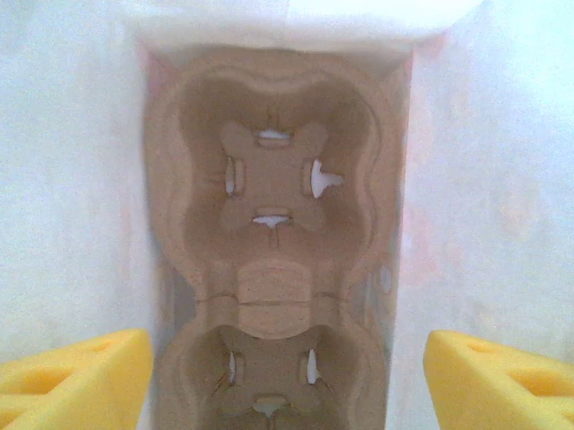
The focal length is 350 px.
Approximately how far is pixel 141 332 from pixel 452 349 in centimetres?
7.5

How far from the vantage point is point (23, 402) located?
0.194ft

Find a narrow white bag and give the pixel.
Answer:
[63,197]

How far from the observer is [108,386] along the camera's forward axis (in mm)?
74

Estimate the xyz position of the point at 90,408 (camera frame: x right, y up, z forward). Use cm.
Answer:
(-3.7, -3.7, 6.7)

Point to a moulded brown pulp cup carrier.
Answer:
(273, 287)

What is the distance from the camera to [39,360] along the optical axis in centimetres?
7.3

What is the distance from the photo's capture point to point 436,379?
8.8 cm

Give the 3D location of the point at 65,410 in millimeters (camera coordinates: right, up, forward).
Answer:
(-37, -33, 60)

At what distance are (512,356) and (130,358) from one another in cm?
8.5

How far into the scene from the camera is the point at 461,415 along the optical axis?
0.076 m

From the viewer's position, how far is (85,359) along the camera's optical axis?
0.240 feet

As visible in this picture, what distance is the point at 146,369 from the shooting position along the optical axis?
9.2 centimetres

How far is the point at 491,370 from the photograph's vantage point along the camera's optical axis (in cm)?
6.9
